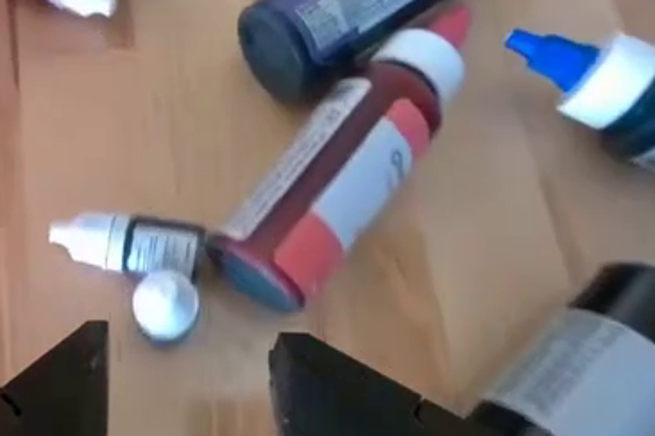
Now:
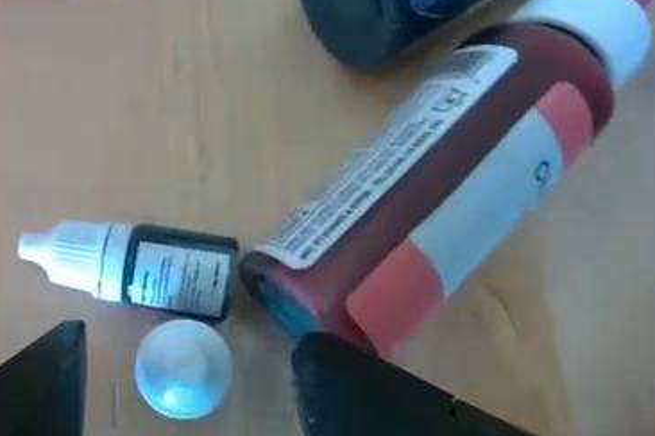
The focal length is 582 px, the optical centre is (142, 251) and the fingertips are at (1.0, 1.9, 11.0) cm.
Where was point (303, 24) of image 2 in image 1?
[246, 70]
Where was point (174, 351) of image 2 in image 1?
[157, 286]
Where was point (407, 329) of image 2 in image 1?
[321, 274]
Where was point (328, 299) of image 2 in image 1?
[263, 257]
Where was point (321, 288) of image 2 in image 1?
[258, 251]
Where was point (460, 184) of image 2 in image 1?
[339, 173]
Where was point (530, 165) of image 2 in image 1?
[387, 155]
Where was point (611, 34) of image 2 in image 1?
[433, 65]
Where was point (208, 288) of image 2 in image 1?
[183, 257]
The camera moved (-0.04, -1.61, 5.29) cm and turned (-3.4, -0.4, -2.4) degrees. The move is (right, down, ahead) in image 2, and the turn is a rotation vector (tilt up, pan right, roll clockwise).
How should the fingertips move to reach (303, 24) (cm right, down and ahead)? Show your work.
In image 1: (246, 70)
Lens distortion: small
Corrected for the turn = (246, 70) rotated by (3.4, 0.4, 2.4) degrees = (261, 36)
Shift in x = 261 − 303 = -42 px
Pixels from centre = 261 − 142 = 119 px
Depth = (focal length × move right − pixels from centre × move ahead) ÷ shift = (582 × (-0.04) − 119 × 5.29) ÷ (-42) = (-23.28 − 629.51) ÷ (-42) = -652.79 ÷ (-42) = 15.5 cm
Right of the camera = (x − centre x) × depth ÷ focal length = (303 − 142) × 15.5 ÷ 582 = 4.3 cm
Down from the camera = (y − centre y) × depth ÷ focal length = (24 − 251) × 15.5 ÷ 582 = -6.0 cm
Offset = (right, down, depth) − fingertips = (4.3, -6.0, 15.5) − (1.0, 1.9, 11.0) = (3.3, -7.9, 4.5) cm
Between the fingers? no
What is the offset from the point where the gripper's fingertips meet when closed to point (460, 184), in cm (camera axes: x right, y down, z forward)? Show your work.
In image 1: (339, 173)
Lens distortion: small
Corrected for the turn = (339, 173) rotated by (3.4, 0.4, 2.4) degrees = (349, 146)
Shift in x = 349 − 460 = -111 px
Pixels from centre = 349 − 142 = 207 px
Depth = (focal length × move right − pixels from centre × move ahead) ÷ shift = (582 × (-0.04) − 207 × 5.29) ÷ (-111) = (-23.28 − 1095.03) ÷ (-111) = -1118.31 ÷ (-111) = 10.1 cm
Right of the camera = (x − centre x) × depth ÷ focal length = (460 − 142) × 10.1 ÷ 582 = 5.5 cm
Down from the camera = (y − centre y) × depth ÷ focal length = (184 − 251) × 10.1 ÷ 582 = -1.2 cm
Offset = (right, down, depth) − fingertips = (5.5, -1.2, 10.1) − (1.0, 1.9, 11.0) = (4.5, -3.1, -0.9) cm
Between the fingers? no
